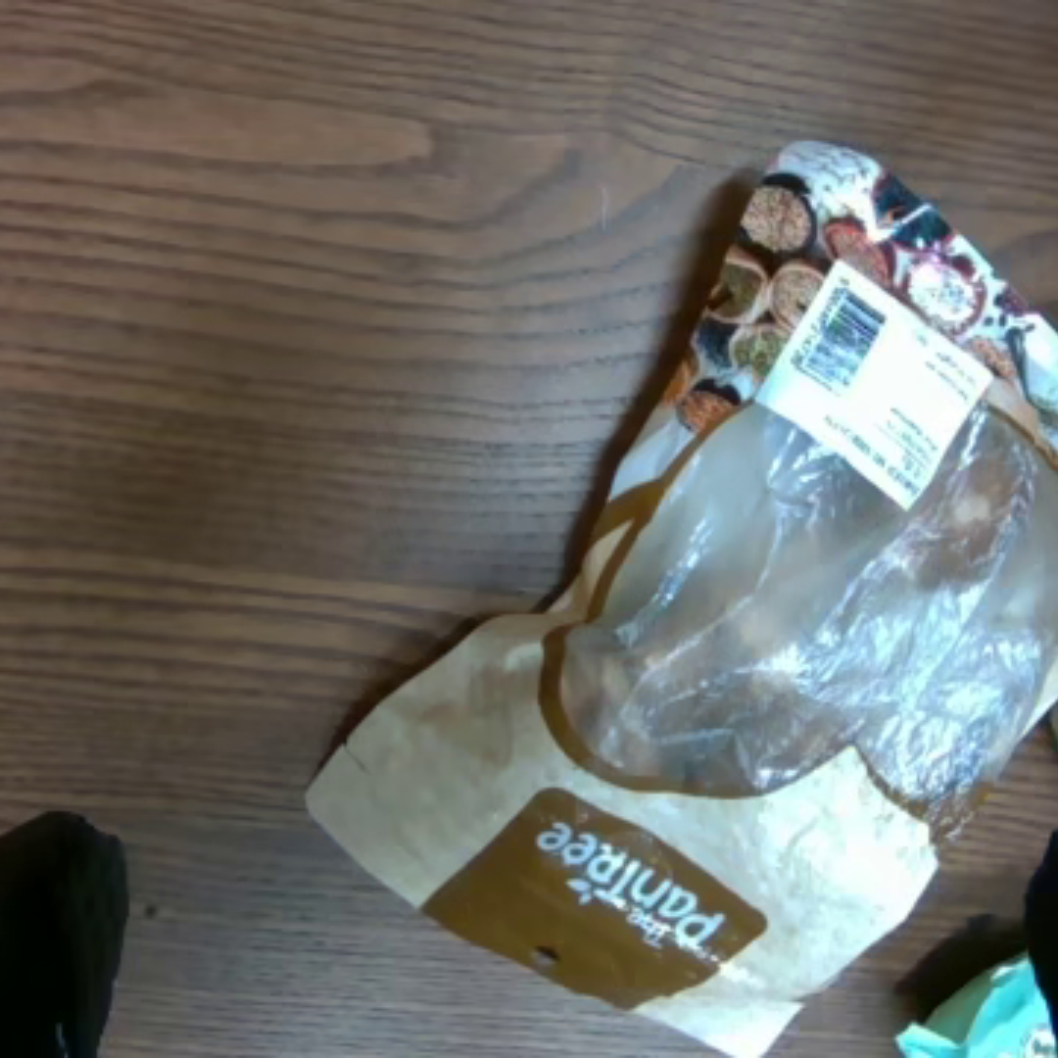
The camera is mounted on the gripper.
Question: Toward the snack bag at (659, 789): must the white barcode sticker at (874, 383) shift left or right in the frame?
Answer: left

Question: Is the width of the white barcode sticker small enough for fingers that open to 6 cm?
Answer: Yes.

Question: If the white barcode sticker were slid to the snack bag at (659, 789), which way would it move in the image, down or up?
Answer: down

